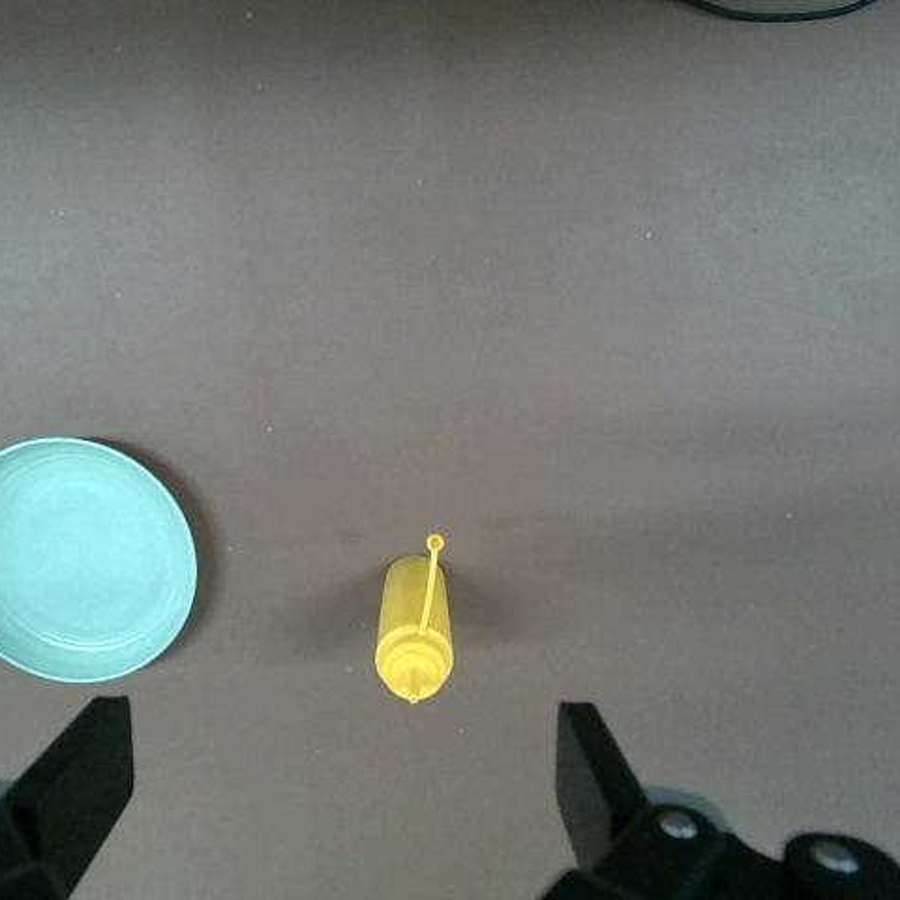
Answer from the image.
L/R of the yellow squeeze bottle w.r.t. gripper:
Right
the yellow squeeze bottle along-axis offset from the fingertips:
26.3 cm
